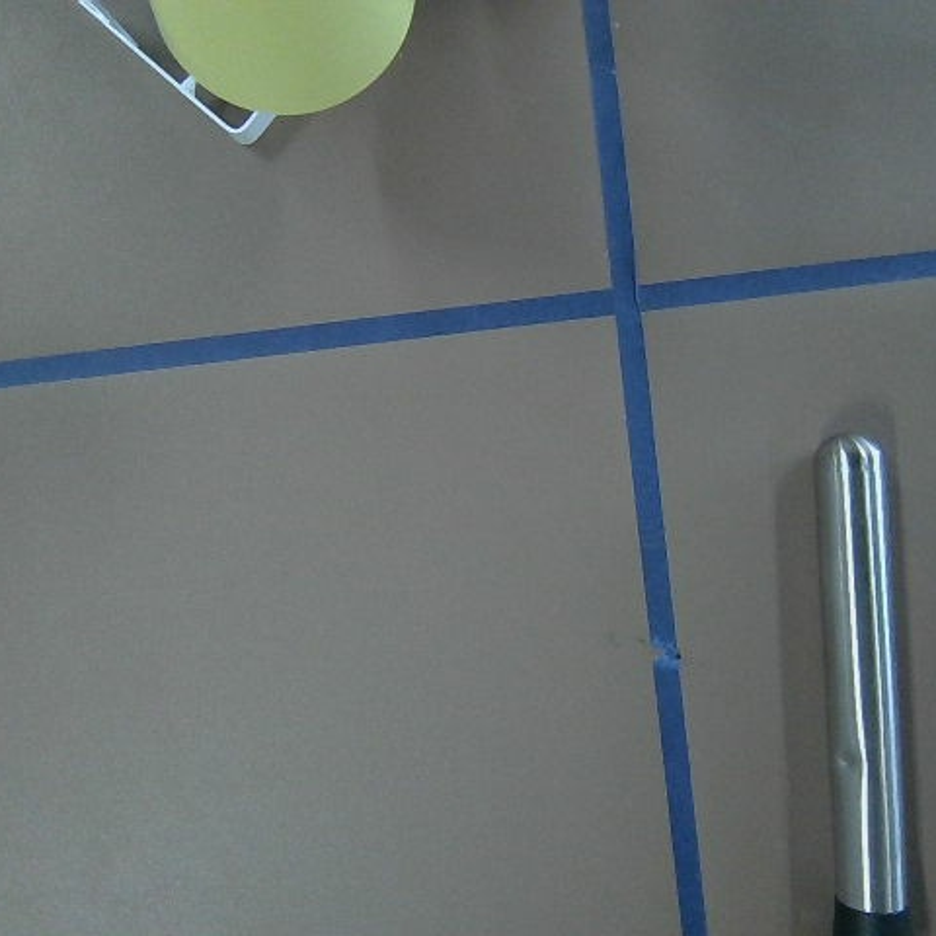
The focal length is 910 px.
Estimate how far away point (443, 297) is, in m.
0.34
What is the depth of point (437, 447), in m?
0.34
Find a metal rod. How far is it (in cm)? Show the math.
Position in the image: (851, 472)
Opposite edges: (827, 677), (895, 673)
Size in the image = √((895 - 827)² + (677 - 673)²) = 68 px
True size ≈ 2.4 cm
Depth = focal length × true size / size in the image = 910 × 2.4 / 68 = 32.1 cm
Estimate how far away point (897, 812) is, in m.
0.34
